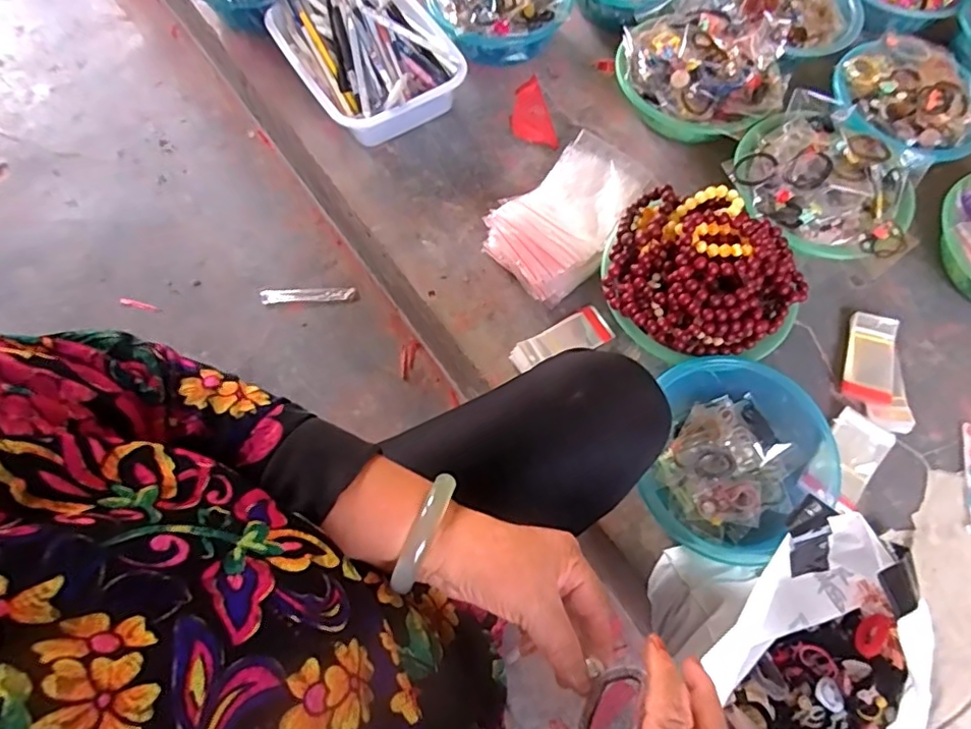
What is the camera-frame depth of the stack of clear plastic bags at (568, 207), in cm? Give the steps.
Opposite edges: (624, 153), (512, 273)
Actual span across the view ≈ 22.5 cm
Span in pixels = √((624 − 512)² + (273 − 153)²) = 164 px
Focal length ≈ 590 px
Distance = focal length × actual span / span in pixels = 590 × 22.5 / 164 = 80.9 cm
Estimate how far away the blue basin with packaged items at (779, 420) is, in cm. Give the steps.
Opposite edges: (739, 358), (739, 567)
Actual span across the view ≈ 24.2 cm
Span in pixels = 567 − 358 = 209 px
Distance = focal length × actual span / span in pixels = 590 × 24.2 / 209 = 68.3 cm
